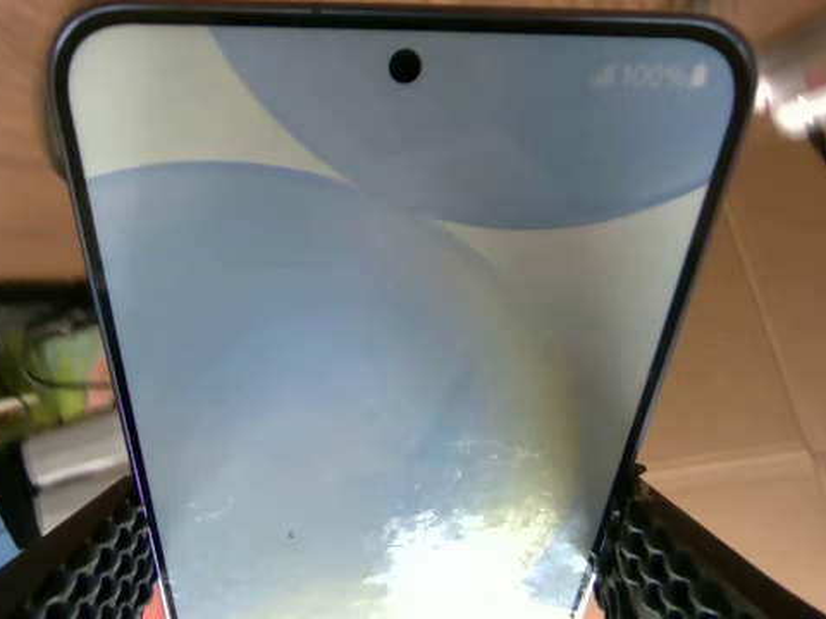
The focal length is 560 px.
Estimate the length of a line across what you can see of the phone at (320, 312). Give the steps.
Real size ≈ 7.5 cm
Opposite edges: (98, 312), (682, 312)
Apparent size = 682 - 98 = 584 px
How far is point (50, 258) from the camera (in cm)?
39.1
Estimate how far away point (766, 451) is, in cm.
78.2
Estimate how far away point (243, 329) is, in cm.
7.3
